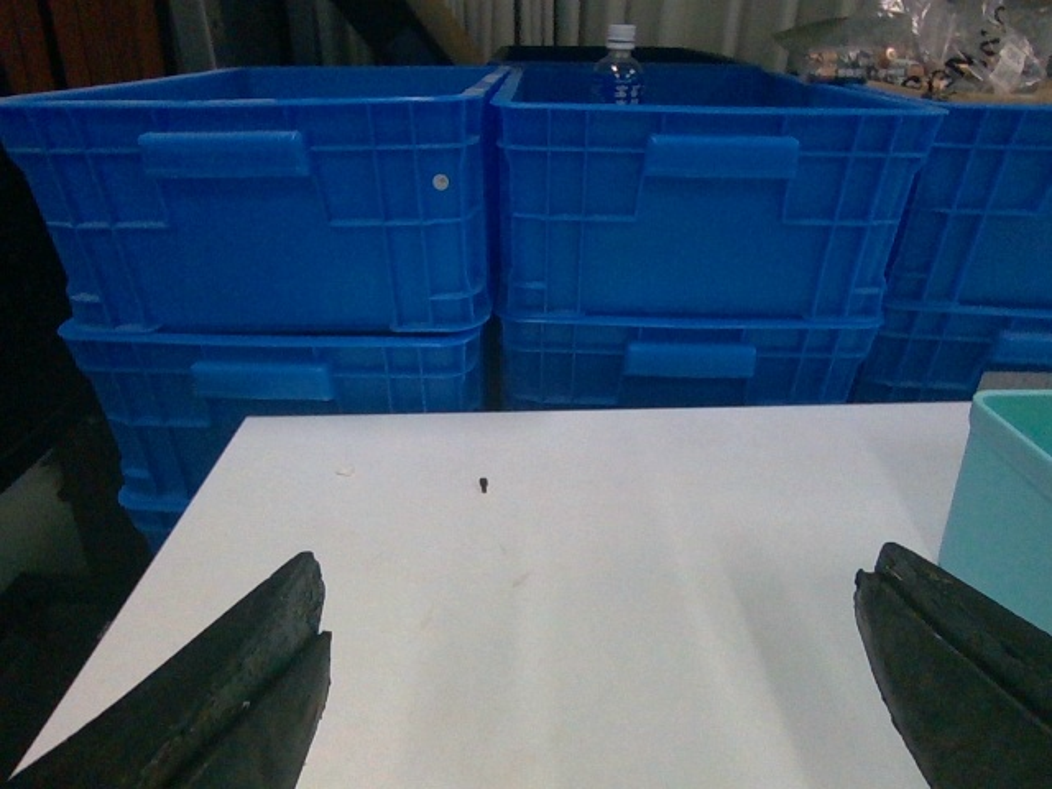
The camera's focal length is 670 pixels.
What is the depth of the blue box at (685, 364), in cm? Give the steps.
True span ~ 29.2 cm
Opposite edges: (503, 364), (858, 364)
Span in the image = 858 - 503 = 355 px
Depth = focal length * true span / span in the image = 670 * 29.2 / 355 = 55.1 cm
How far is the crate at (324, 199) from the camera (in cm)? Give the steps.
True span ~ 29.9 cm
Opposite edges: (36, 199), (485, 199)
Span in the image = 485 - 36 = 449 px
Depth = focal length * true span / span in the image = 670 * 29.9 / 449 = 44.6 cm
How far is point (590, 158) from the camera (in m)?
0.459
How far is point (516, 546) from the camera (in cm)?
38.2
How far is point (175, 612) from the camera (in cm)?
34.0
